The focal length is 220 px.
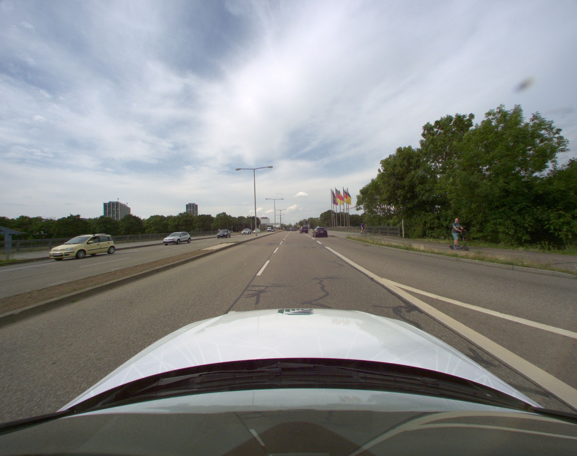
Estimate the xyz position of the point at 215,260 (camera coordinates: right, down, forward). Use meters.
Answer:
(-3.53, 1.55, 9.89)

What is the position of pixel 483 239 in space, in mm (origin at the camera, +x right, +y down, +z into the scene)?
(12555, 814, 14204)

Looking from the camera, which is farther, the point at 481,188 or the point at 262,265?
the point at 481,188

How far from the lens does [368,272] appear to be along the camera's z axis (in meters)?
6.99

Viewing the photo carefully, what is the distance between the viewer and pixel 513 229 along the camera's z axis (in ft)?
40.6

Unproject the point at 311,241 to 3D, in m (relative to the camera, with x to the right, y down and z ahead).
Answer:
(1.80, 1.44, 20.90)

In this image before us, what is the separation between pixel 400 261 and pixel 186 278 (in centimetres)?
825

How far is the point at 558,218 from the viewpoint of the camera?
432 inches

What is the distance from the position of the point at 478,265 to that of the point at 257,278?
28.6ft

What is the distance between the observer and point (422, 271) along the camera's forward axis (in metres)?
7.19

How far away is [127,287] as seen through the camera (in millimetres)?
5680

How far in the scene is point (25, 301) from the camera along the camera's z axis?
426 centimetres

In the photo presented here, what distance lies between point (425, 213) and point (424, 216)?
339 mm

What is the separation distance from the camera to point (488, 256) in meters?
9.43

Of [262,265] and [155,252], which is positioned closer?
[262,265]

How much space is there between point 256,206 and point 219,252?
19941 millimetres

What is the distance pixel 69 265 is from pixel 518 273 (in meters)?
19.3

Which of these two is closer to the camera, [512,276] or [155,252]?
[512,276]

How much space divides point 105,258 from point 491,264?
20105 millimetres

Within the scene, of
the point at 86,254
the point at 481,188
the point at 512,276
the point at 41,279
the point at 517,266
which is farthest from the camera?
the point at 86,254

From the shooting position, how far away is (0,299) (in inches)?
175

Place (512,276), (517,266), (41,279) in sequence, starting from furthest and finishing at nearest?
(517,266) > (41,279) > (512,276)

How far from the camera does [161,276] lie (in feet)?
22.7
